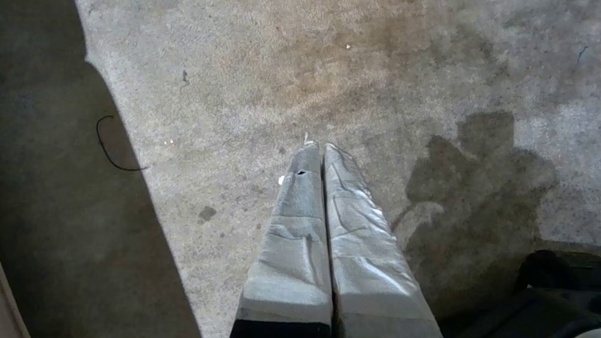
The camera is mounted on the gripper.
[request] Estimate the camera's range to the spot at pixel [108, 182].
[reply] about 53.1cm
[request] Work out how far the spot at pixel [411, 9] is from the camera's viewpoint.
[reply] about 51.7cm
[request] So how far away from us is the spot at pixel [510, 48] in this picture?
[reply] about 52.1cm
